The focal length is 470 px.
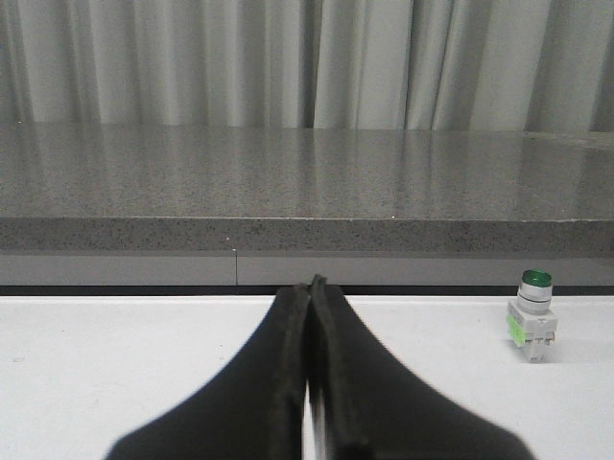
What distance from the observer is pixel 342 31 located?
1057 millimetres

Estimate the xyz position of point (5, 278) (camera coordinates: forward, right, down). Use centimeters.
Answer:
(52.7, -33.6, 7.7)

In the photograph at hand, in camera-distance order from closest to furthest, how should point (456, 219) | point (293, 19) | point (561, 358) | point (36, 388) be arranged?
1. point (36, 388)
2. point (561, 358)
3. point (456, 219)
4. point (293, 19)

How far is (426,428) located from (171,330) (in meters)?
0.45

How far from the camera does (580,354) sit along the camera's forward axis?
1.453ft

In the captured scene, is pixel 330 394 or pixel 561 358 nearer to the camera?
pixel 330 394

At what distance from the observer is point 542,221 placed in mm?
517

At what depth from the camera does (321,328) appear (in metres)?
0.10

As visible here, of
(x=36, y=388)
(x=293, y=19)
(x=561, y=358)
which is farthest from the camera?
(x=293, y=19)

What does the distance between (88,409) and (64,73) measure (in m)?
0.94

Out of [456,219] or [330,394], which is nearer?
[330,394]

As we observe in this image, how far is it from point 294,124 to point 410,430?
1.08 m

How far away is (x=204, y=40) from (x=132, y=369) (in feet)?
2.77

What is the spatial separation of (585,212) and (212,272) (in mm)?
433

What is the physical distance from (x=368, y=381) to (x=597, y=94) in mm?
1277

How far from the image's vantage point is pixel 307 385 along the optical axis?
10.6 centimetres

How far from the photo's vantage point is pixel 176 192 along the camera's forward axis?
0.60 metres

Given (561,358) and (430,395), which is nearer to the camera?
(430,395)

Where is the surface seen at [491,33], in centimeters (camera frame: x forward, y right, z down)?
(109.6, 42.5, -40.6)

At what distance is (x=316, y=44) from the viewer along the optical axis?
107.5 cm

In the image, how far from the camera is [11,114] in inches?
43.76

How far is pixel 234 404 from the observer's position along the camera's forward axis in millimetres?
68

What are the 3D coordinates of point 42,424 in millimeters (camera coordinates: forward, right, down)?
(354, -198, 161)
